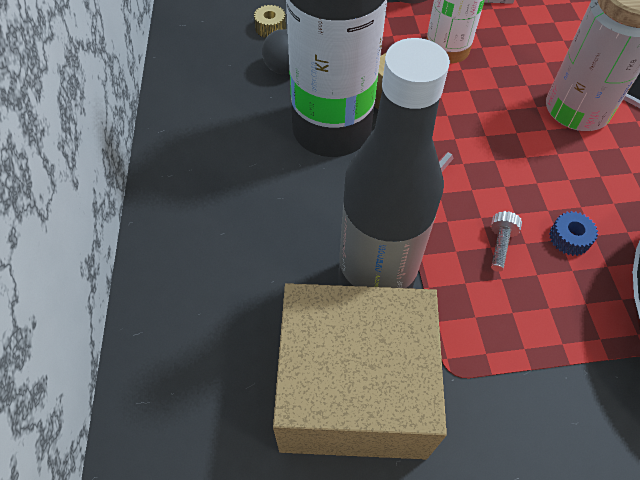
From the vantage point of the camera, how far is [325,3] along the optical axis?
0.401 meters

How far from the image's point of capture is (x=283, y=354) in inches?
14.33

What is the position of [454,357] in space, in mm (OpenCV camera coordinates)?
(101, 88, 437)

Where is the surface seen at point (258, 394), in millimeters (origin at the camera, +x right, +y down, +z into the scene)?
(-45, 112, 423)

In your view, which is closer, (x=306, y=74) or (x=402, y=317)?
(x=402, y=317)

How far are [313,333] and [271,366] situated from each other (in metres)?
0.079

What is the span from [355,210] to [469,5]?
0.304 metres

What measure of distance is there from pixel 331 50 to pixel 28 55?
0.672ft

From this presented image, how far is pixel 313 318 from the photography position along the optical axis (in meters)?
0.377

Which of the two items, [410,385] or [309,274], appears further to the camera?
[309,274]

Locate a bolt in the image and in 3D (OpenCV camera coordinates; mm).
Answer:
(504, 232), at (151, -6, 476)

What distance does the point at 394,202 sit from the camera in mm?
330

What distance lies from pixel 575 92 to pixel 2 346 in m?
0.486

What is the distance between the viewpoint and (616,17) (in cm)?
45.4

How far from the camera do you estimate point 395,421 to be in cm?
34.3

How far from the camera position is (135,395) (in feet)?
1.386

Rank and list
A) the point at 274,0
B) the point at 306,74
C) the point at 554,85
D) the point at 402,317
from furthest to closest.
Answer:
1. the point at 274,0
2. the point at 554,85
3. the point at 306,74
4. the point at 402,317

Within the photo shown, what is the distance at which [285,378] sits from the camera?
356mm
